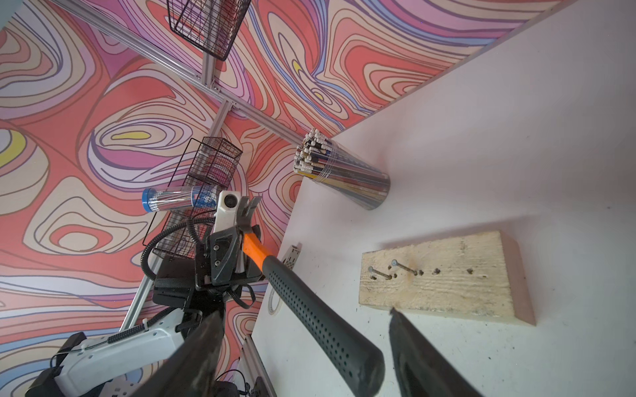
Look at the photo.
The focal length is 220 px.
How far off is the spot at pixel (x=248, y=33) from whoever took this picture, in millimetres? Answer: It's 569 mm away.
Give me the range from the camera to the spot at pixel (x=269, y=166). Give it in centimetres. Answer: The spot at pixel (x=269, y=166) sits about 87.7 cm away.
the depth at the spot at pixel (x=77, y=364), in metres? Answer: Approximately 0.333 m.
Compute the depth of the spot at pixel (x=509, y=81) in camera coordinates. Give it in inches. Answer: About 12.8 in.
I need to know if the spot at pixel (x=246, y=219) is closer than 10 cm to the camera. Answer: no
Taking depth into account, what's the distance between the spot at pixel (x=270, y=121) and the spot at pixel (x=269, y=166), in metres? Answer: Around 0.161 m, point to point.
